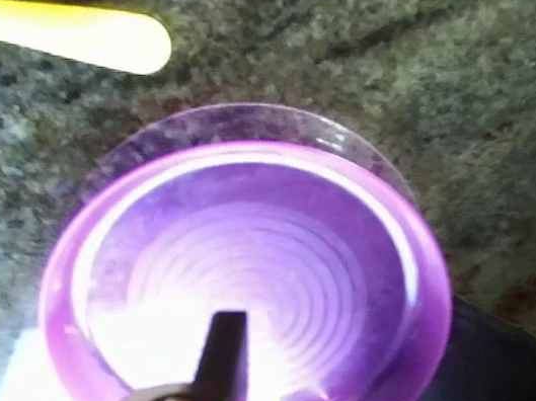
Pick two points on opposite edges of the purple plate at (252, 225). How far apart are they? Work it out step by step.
Physical size ≈ 18.2 cm
Opposite edges: (45, 272), (450, 315)
Size in pixels = √((450 − 45)² + (315 − 272)²) = 407 px
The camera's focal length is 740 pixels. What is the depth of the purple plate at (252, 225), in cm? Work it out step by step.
Distance from the camera = focal length × physical size ÷ size in pixels = 740 × 18.2 ÷ 407 = 33.1 cm
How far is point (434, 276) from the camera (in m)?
0.337
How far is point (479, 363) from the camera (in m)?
0.387
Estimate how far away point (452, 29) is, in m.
0.299
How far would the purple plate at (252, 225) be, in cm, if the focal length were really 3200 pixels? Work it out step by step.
Distance from the camera = focal length × physical size ÷ size in pixels = 3200 × 18.2 ÷ 407 = 143.1 cm
